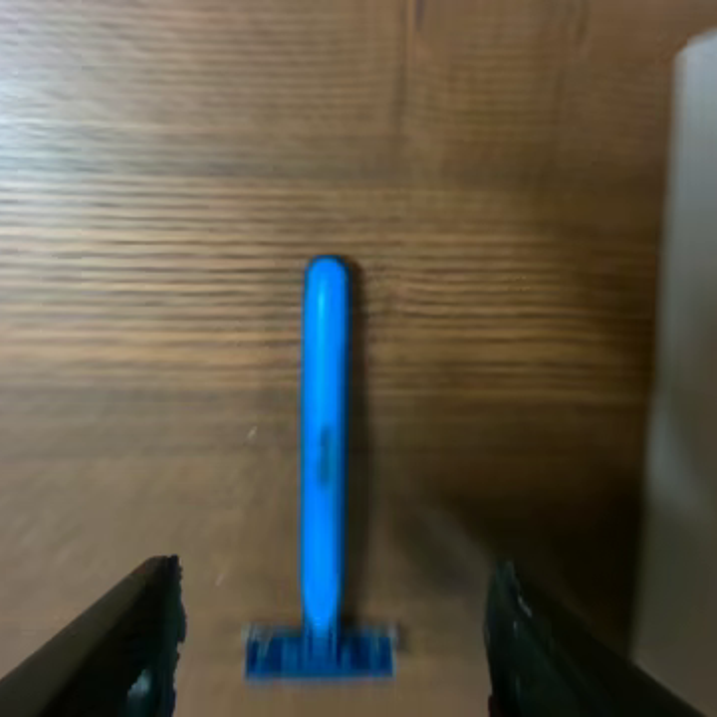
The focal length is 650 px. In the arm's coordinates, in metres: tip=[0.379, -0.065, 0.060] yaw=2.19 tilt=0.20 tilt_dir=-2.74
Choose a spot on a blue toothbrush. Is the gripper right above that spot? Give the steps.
Blue toothbrush: at (321, 650)
Spot straight below the gripper: (323, 438)
Error right in the image ~ -0.001 m
Error up in the image ~ -0.062 m
Image right, in the arm's axes = (cos(yaw), sin(yaw)) = (cos(2.19), sin(2.19)) = (-0.580, 0.814)
Image up, in the arm's axes = (-sin(yaw), cos(yaw)) = (-0.814, -0.580)
Move = error right * image right + error up * image up = -0.001 * (-0.580, 0.814) + (-0.062) * (-0.814, -0.580) = (0.051, 0.035) m
New position = tip + move = (0.379, -0.065) + (0.051, 0.035) = (0.430, -0.030) m
Distance to move = sqrt(0.051**2 + 0.035**2) = 0.062 m
Lined up (within 0.02 m)? 0.062 >= 0.02, so no
